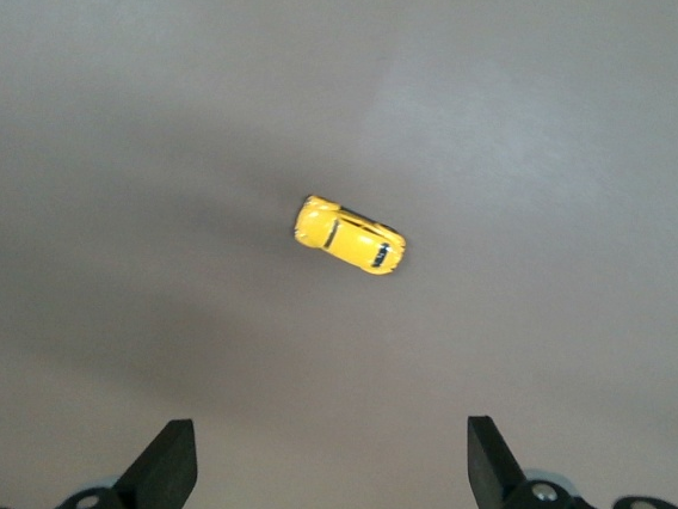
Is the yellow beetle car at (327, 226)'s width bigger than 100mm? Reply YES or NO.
NO

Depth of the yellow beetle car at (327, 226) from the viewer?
420mm, roughly.

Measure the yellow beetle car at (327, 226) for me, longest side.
I'd say 103mm.

